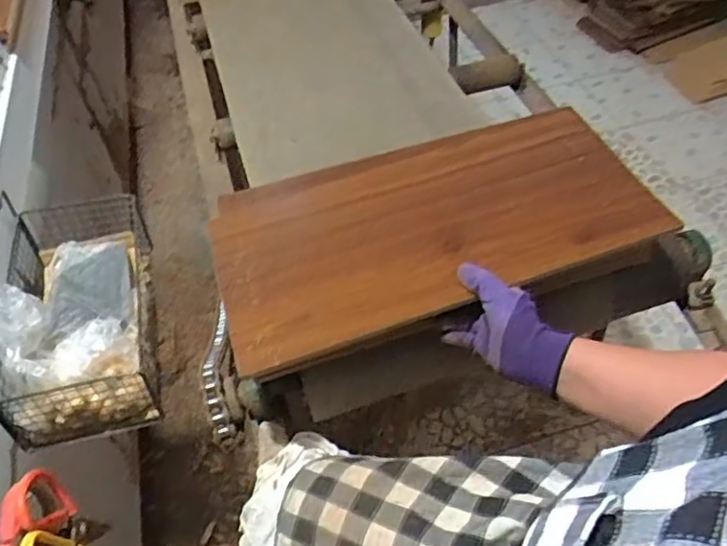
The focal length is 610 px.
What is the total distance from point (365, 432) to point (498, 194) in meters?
0.886

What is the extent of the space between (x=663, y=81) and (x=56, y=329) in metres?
2.513

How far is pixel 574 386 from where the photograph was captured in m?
0.564

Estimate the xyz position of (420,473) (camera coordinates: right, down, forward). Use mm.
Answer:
(56, 199, 607)

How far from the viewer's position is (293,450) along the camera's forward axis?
0.728 meters

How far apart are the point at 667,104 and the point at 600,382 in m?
2.141

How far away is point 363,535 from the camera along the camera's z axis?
0.585 m

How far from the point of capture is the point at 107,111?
1.870 meters

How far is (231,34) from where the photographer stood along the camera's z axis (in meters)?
1.499

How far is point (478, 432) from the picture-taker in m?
1.479

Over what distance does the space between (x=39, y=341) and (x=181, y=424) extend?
0.956 m

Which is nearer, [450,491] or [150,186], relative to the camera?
[450,491]

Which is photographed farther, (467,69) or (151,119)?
(151,119)

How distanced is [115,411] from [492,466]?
37.3 cm

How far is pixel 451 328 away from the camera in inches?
26.16

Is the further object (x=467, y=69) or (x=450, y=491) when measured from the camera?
(x=467, y=69)

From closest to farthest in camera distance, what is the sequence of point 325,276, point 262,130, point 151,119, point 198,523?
point 325,276, point 262,130, point 198,523, point 151,119

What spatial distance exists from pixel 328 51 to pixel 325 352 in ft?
2.457

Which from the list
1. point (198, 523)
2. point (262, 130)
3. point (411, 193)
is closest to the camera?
point (411, 193)

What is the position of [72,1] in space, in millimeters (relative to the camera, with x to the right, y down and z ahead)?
(-778, -726, 1634)

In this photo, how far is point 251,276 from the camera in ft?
2.278

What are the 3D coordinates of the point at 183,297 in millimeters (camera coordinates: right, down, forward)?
(-541, 73, 1837)

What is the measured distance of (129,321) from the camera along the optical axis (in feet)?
2.075
